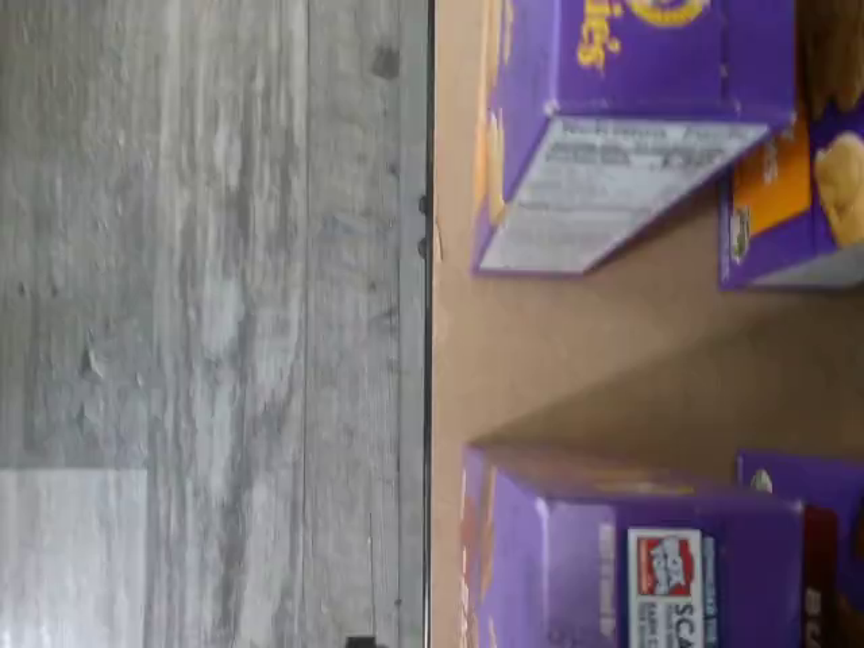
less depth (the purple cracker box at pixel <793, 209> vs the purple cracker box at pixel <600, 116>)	The purple cracker box at pixel <600, 116>
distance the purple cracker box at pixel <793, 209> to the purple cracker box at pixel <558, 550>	0.19 metres
